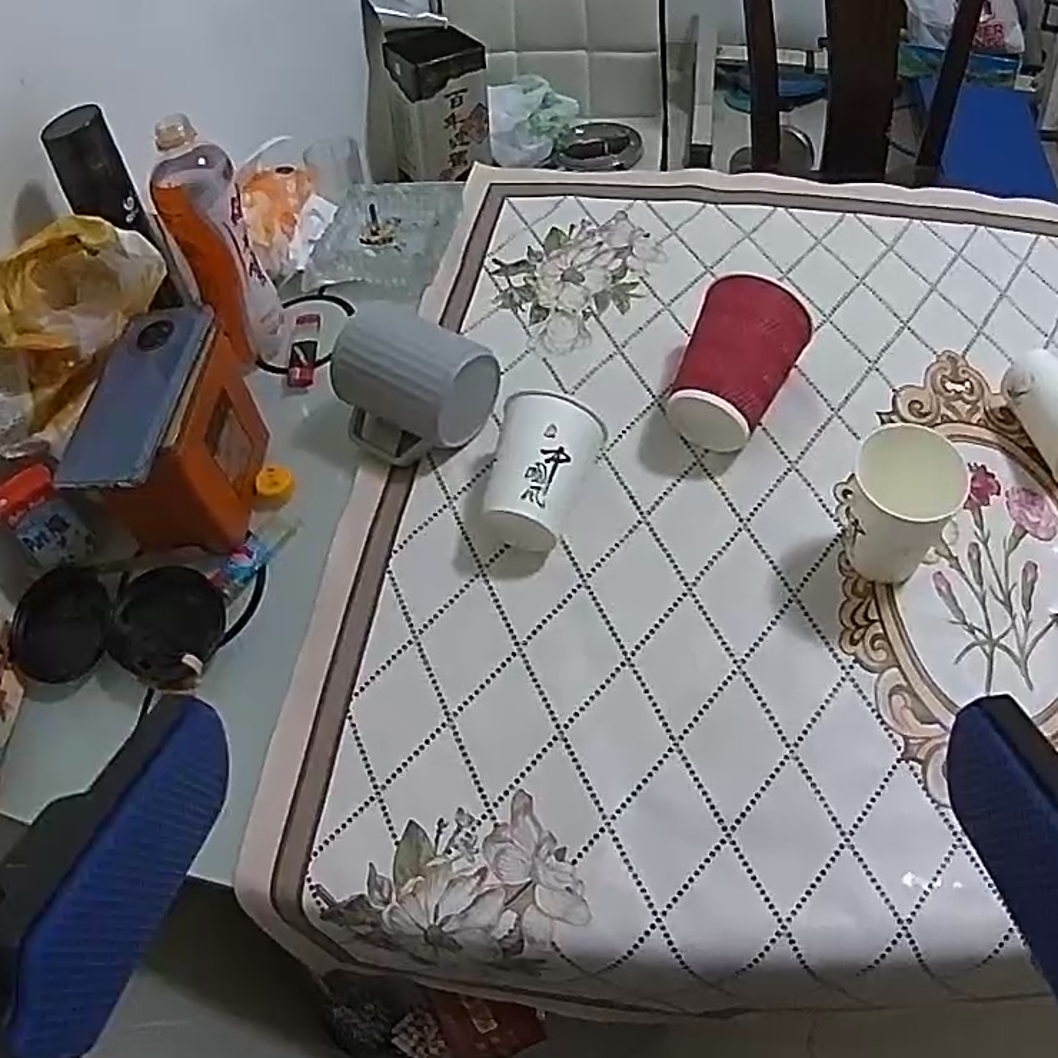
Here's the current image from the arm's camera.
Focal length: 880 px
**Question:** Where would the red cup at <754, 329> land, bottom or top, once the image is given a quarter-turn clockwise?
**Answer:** Bottom.

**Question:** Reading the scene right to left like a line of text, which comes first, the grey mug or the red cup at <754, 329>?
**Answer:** The red cup.

